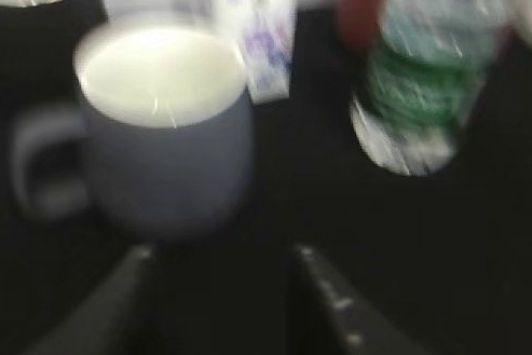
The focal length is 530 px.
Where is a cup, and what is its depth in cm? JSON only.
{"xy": [161, 127], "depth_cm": 22.1}
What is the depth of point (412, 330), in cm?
23.0
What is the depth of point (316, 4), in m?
0.449
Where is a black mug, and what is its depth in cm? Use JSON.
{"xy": [19, 65], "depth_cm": 31.1}
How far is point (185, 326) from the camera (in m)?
0.231
